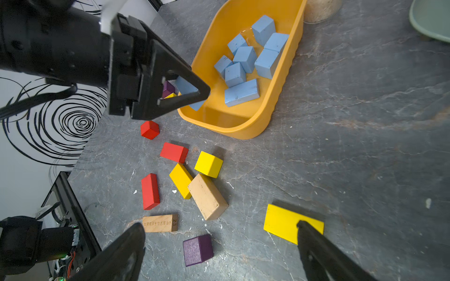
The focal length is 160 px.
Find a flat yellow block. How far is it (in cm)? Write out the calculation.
Position in the image: (282, 221)
Edge pixels: (288, 240), (297, 213)
Size in the image = √((297 - 288)² + (240 - 213)²) = 28 px
Actual size ≈ 3.1 cm
Depth = focal length × actual size / size in the image = 160 × 3.1 / 28 = 17.7 cm
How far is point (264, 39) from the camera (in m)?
0.289
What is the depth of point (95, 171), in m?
0.464
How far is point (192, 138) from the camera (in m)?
0.319
